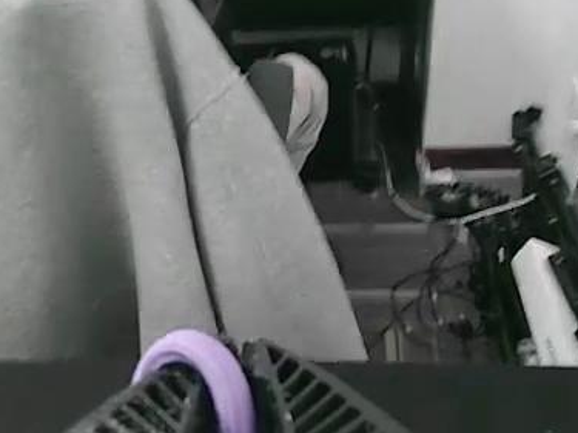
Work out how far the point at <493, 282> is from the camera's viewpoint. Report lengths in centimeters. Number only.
145.7

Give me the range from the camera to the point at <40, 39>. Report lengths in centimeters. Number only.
51.5

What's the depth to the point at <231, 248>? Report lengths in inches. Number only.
24.2

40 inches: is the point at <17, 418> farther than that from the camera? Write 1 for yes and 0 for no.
0

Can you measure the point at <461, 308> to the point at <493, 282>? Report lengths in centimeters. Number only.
11.2

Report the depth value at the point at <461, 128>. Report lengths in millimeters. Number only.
1783

